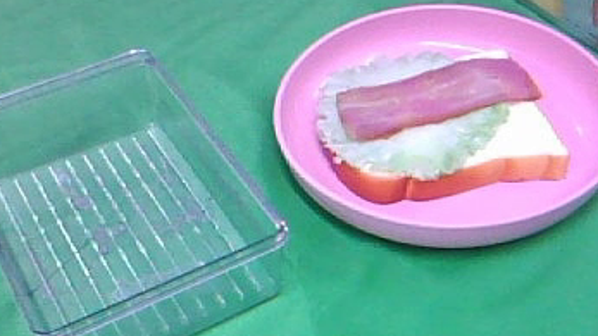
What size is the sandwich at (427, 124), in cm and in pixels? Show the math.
True span ≈ 13.7 cm
Edge pixels: (320, 138), (542, 111)
Span in the image = sqrt((542 - 320)^2 + (138 - 111)^2) = 224 px
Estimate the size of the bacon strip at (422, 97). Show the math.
True span ≈ 12.4 cm
Edge pixels: (342, 118), (526, 72)
Span in the image = sqrt((526 - 342)^2 + (118 - 72)^2) = 190 px
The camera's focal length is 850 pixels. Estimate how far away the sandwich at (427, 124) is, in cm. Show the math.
Depth = focal length * true span / span in the image = 850 * 13.7 / 224 = 52.0 cm
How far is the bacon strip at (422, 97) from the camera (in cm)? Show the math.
Depth = focal length * true span / span in the image = 850 * 12.4 / 190 = 55.5 cm
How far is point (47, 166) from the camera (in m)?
0.54
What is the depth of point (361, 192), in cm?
50.0
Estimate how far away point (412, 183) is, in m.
0.49
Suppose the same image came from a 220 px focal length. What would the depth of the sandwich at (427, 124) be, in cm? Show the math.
Depth = focal length * true span / span in the image = 220 * 13.7 / 224 = 13.5 cm
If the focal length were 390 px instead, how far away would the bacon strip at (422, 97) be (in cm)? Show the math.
Depth = focal length * true span / span in the image = 390 * 12.4 / 190 = 25.5 cm
